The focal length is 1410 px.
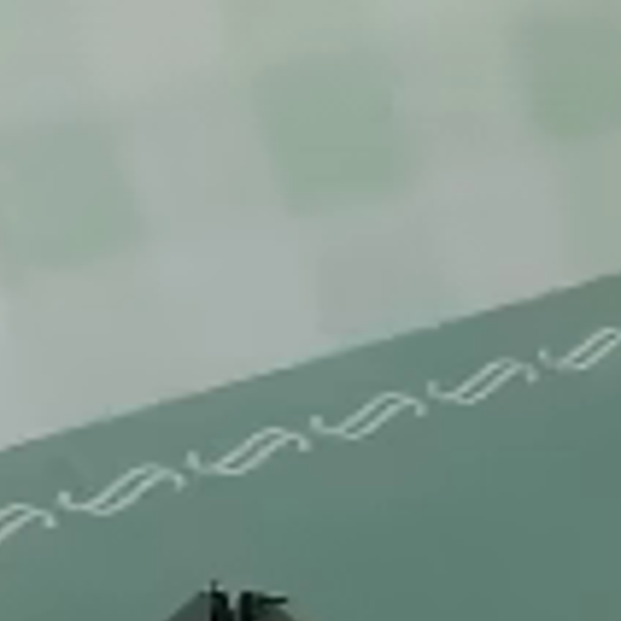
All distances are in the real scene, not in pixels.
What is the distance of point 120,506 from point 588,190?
0.16 metres

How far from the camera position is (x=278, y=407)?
37.0 centimetres

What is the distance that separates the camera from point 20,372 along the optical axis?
0.35 metres

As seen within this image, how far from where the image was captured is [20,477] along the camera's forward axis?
1.133 ft

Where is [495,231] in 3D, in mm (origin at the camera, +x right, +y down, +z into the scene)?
(51, -22, 397)

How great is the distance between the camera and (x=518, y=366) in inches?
15.52

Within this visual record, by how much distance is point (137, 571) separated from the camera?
13.86 inches

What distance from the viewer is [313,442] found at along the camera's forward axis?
0.37 m

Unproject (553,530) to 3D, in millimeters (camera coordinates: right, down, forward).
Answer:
(68, 61, 391)

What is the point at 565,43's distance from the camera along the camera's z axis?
16.22 inches

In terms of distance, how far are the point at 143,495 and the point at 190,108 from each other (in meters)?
0.10

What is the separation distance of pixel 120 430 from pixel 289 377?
48 millimetres

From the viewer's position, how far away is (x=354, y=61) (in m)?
0.39

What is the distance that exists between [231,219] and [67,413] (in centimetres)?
6.7

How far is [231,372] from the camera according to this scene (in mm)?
367

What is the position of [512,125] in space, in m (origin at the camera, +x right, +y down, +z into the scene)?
(0.057, -0.052, 0.403)

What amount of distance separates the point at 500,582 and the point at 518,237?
3.79 inches

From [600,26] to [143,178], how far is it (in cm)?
14.4
